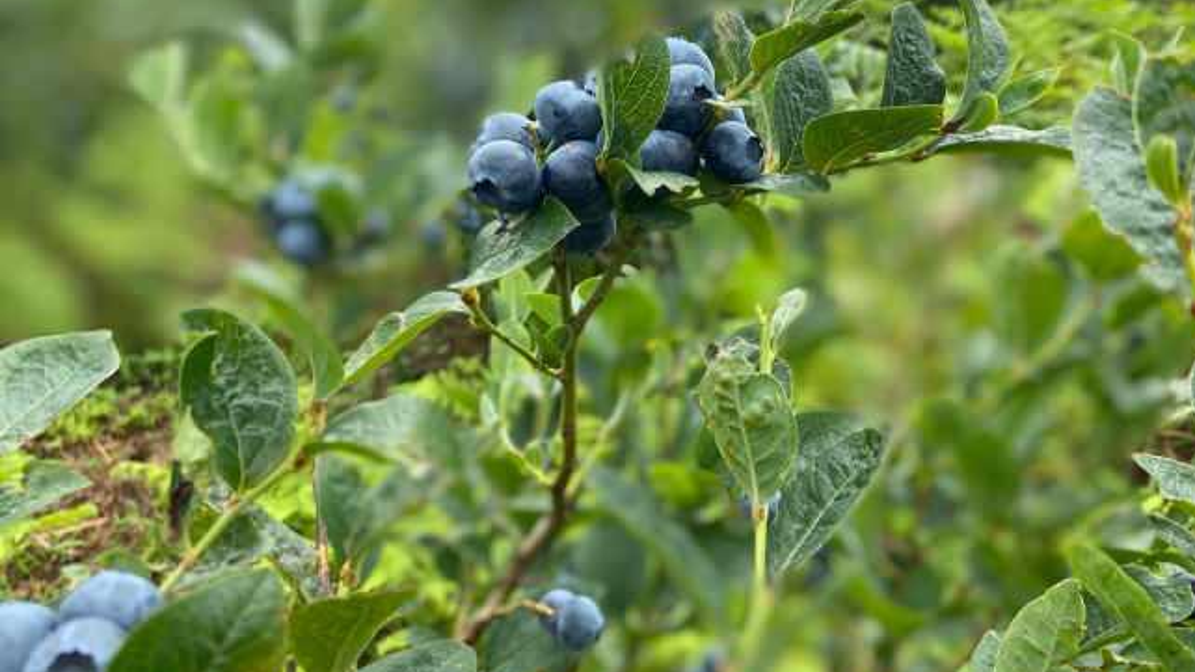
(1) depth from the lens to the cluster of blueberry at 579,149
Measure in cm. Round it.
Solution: Approximately 34 centimeters.
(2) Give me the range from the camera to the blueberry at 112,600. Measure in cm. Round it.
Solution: Approximately 30 centimeters.
